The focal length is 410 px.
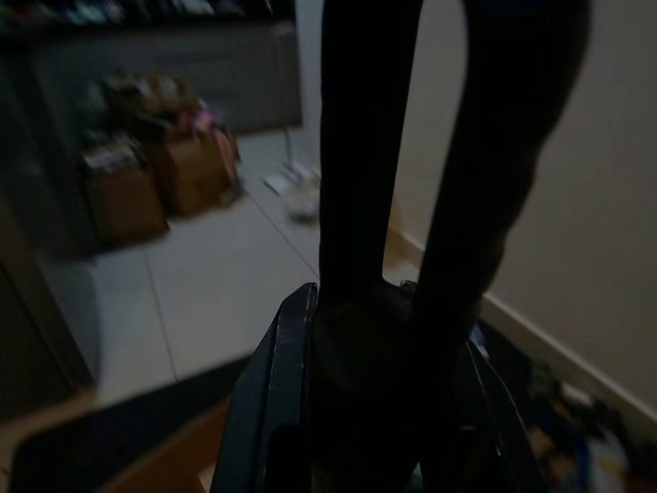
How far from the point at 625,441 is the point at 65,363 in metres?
1.278

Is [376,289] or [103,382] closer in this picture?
[376,289]

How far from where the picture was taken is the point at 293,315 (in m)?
0.084

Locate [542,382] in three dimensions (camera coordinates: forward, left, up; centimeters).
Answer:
(99.7, -52.5, -33.7)

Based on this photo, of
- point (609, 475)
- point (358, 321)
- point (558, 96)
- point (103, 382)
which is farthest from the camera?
point (103, 382)

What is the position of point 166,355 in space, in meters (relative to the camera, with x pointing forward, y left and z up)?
(1.155, 0.473, -0.313)

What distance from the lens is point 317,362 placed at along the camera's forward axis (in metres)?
0.075

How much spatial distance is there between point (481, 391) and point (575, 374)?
1.103m

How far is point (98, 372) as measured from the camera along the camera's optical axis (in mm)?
1105

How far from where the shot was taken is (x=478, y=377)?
72mm

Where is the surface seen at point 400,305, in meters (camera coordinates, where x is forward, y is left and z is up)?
(0.080, -0.014, -0.012)

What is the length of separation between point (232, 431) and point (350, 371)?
0.074 feet

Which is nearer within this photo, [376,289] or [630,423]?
[376,289]

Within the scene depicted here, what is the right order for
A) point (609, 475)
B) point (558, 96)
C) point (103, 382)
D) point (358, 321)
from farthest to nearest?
1. point (103, 382)
2. point (609, 475)
3. point (358, 321)
4. point (558, 96)

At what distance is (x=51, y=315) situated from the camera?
0.900 m

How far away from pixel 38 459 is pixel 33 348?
241mm

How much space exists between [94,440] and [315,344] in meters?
1.083

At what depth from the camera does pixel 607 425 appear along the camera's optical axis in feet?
2.835

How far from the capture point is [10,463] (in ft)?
2.867

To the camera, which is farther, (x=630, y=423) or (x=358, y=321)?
(x=630, y=423)

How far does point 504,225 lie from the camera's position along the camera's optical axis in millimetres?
66

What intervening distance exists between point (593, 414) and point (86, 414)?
3.903ft

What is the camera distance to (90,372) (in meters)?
1.027
